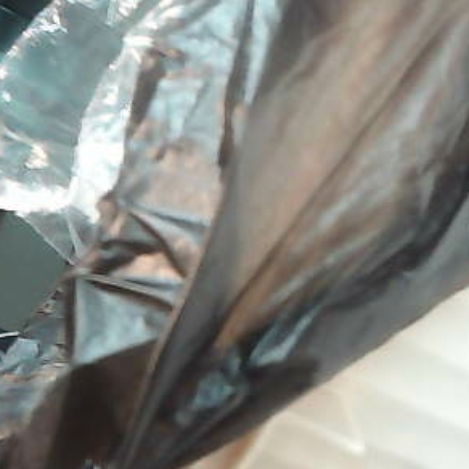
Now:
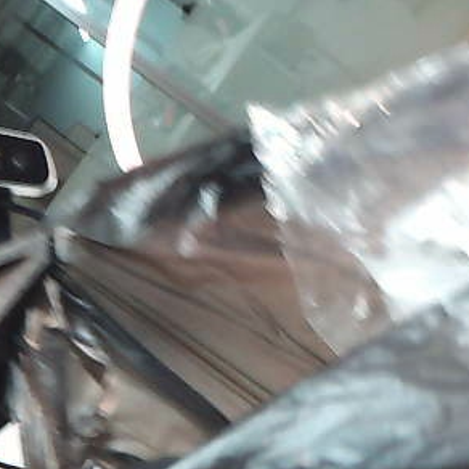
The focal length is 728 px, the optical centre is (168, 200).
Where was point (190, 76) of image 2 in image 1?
hidden
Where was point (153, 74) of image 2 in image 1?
hidden
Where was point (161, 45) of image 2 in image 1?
hidden
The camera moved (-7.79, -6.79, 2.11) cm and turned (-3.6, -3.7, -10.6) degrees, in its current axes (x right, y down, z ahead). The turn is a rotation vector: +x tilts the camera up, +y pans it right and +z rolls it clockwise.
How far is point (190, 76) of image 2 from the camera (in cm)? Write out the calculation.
Same point in image 1: hidden, so can't triangulate
Estimated depth ≈ 283.3 cm
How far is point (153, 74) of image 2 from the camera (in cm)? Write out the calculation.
Same point in image 1: hidden, so can't triangulate
Estimated depth ≈ 282.3 cm
